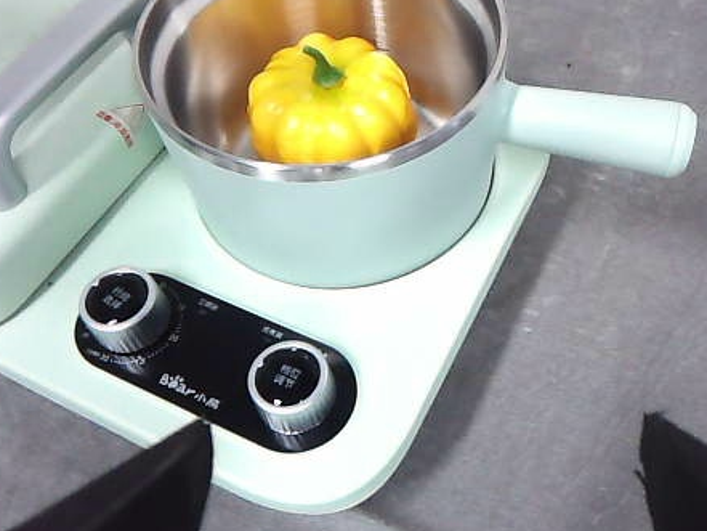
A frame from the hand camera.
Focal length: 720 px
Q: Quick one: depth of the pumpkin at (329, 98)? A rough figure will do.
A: 334 millimeters
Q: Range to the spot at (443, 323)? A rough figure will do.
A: 320 millimeters
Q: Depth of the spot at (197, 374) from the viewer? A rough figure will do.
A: 318 millimeters
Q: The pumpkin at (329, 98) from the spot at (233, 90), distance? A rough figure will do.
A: 54 millimeters
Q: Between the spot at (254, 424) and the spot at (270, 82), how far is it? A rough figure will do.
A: 156 millimeters
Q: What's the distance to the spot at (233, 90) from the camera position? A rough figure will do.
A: 359 millimeters
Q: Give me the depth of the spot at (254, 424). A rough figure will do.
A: 302 millimeters
